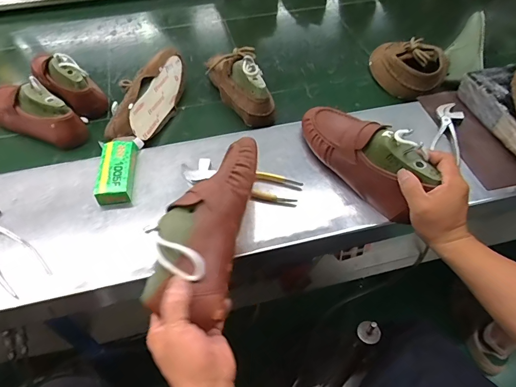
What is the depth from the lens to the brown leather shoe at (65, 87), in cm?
76.5
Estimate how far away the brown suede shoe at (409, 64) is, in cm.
79.5
